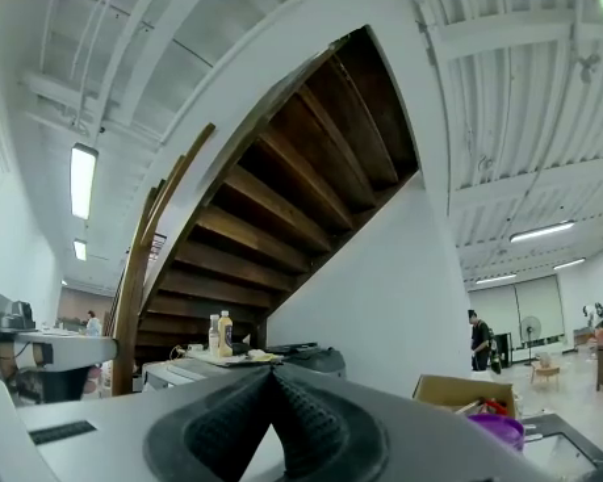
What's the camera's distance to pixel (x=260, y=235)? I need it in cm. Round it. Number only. 139
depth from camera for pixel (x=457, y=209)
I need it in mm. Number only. 2057
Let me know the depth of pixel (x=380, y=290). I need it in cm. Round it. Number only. 158
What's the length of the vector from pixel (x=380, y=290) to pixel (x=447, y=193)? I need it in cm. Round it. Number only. 116
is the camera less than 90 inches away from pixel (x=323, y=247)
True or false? true
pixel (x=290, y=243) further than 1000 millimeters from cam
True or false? true
